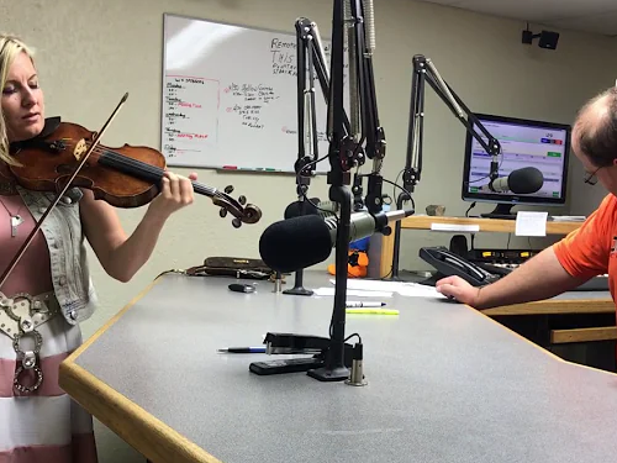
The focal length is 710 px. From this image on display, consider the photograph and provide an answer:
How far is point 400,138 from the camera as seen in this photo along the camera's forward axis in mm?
3830

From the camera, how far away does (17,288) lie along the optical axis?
57.2 inches

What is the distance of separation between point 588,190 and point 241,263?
2.78 m

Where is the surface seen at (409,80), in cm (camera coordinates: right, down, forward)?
(54, -81, 380)

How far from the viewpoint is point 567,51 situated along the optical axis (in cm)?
437

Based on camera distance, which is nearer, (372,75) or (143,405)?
(143,405)

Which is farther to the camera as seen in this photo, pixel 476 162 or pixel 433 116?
pixel 433 116

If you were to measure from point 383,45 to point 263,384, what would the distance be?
9.72 ft

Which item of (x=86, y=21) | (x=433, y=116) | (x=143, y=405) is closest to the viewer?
(x=143, y=405)

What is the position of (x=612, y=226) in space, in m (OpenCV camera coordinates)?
(0.78, -0.01, 1.81)

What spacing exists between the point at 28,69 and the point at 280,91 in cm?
201

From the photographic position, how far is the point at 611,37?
449cm

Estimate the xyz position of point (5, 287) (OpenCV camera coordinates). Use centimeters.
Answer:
(-61, 11, 144)

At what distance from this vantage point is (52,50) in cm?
301

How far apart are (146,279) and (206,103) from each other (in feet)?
2.82

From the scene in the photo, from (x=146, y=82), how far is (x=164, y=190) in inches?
69.2

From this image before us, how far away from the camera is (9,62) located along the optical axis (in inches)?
57.3

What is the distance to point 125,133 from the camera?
318cm

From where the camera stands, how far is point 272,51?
3.41 metres

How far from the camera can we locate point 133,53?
3147 millimetres

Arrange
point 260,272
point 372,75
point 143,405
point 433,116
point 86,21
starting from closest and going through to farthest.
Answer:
point 143,405, point 372,75, point 260,272, point 86,21, point 433,116

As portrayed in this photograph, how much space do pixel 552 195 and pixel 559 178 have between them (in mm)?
97

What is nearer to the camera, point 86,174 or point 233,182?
point 86,174
